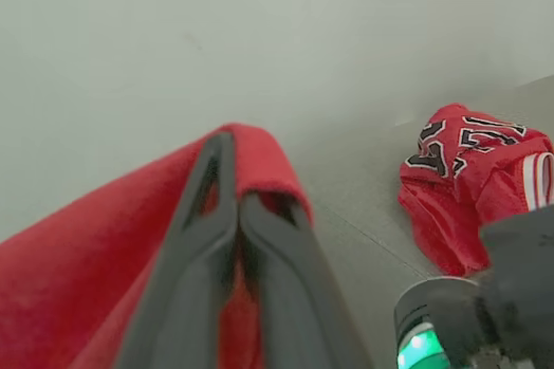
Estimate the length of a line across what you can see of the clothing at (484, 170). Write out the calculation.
Real span ~ 15.7 cm
Edges: (413, 229), (534, 129)
Apparent span = sqrt((534 - 413)**2 + (229 - 129)**2) = 157 px
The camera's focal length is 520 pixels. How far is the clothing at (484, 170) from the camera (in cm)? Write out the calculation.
Depth = focal length * real span / apparent span = 520 * 15.7 / 157 = 52.0 cm
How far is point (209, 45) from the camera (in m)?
0.769
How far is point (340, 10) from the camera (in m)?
0.910
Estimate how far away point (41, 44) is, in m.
0.618
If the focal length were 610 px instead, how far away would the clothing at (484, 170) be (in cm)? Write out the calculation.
Depth = focal length * real span / apparent span = 610 * 15.7 / 157 = 61.0 cm
